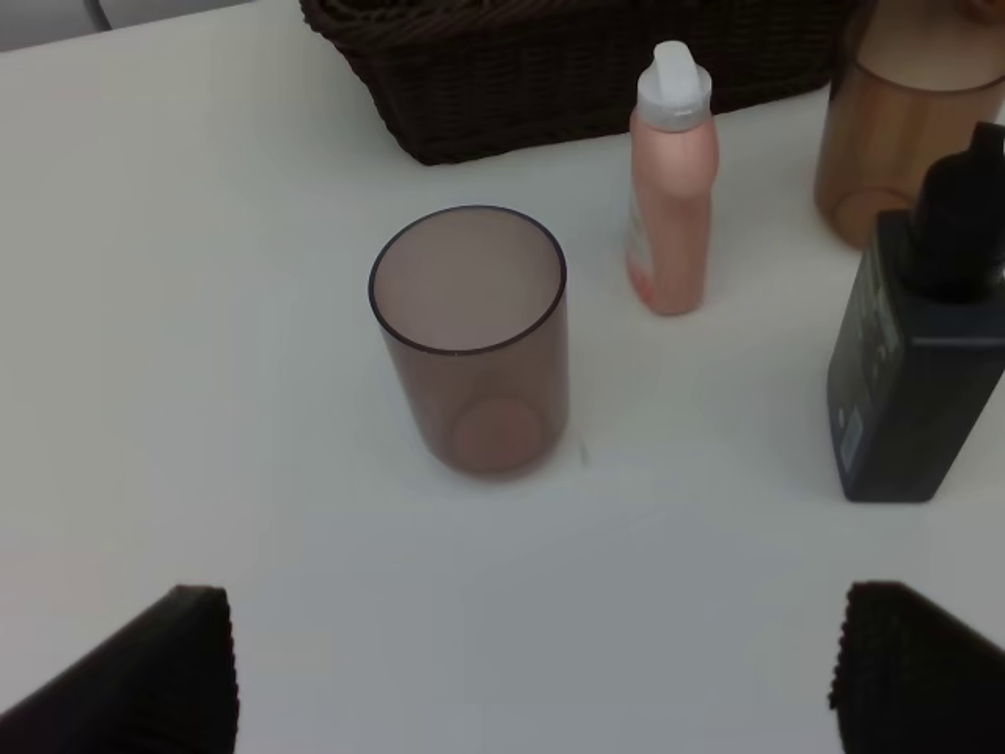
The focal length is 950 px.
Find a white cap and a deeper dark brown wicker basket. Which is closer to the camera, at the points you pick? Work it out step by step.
White cap: pixel (674, 91), depth ~ 36.4 cm
Deeper dark brown wicker basket: pixel (551, 79), depth ~ 48.0 cm
Compare the depths: 36.4 < 48.0
Closer to the camera: white cap
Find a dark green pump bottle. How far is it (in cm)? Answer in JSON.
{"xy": [920, 362], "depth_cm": 30.7}
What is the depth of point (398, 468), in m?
0.416
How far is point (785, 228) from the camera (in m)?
0.486
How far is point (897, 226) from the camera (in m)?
0.327
